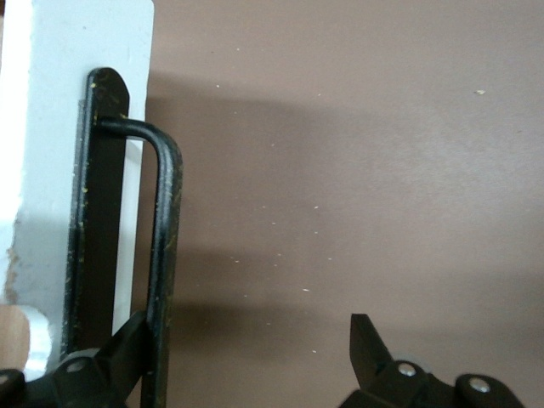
distance camera point (189, 339) Answer: 11 in.
For this image, determine the depth of point (191, 114). Answer: 11 in.
Find the depth of point (512, 93). Answer: 11 in.
Farther one, point (74, 284) or point (270, 359)? Answer: Point (270, 359).
